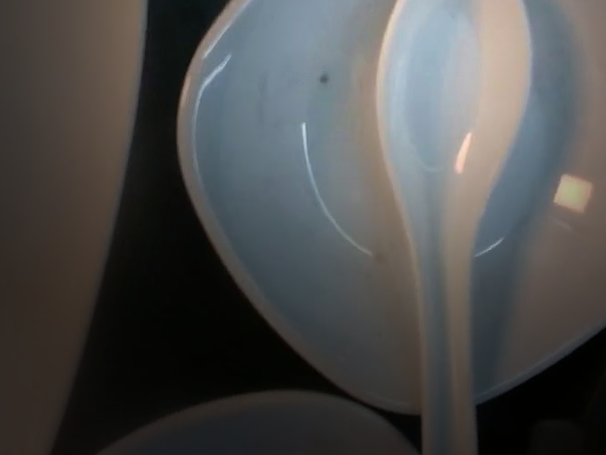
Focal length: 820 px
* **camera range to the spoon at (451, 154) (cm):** 22.1
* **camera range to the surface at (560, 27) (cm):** 20.8
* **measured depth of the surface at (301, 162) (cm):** 22.0
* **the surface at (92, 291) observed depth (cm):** 22.0
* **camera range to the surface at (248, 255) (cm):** 20.9
